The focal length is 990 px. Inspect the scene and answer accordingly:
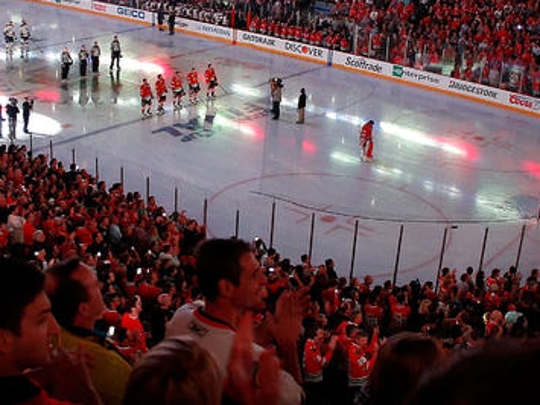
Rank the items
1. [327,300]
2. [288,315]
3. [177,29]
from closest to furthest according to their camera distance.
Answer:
[288,315]
[327,300]
[177,29]

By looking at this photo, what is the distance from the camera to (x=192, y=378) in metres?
2.60

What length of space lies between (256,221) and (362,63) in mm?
15105

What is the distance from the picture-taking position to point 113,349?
14.6 ft

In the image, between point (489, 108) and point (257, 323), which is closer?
point (257, 323)

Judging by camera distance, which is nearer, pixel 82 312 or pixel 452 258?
pixel 82 312

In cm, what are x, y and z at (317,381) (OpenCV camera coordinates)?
(35, 134, 754)

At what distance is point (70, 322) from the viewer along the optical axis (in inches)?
182

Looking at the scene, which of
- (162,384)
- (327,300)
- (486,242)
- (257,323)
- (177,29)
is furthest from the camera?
(177,29)

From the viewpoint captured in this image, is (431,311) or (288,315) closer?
(288,315)

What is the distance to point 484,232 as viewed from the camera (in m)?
21.7

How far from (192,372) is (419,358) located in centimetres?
149

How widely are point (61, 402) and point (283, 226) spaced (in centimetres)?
1909

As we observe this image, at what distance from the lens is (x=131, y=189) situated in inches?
944

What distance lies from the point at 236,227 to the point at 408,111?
11.6 m

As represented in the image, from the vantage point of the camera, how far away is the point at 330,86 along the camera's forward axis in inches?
1338

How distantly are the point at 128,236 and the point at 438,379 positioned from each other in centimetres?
1450

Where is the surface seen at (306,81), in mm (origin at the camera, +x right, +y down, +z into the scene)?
(1260, -4227, 34442)

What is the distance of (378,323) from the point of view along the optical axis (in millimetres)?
14059

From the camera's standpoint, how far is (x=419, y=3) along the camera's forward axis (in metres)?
37.1

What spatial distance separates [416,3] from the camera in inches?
1463

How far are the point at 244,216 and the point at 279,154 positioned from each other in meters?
4.45

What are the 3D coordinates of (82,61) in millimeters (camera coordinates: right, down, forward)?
(-6164, -4634, 32235)
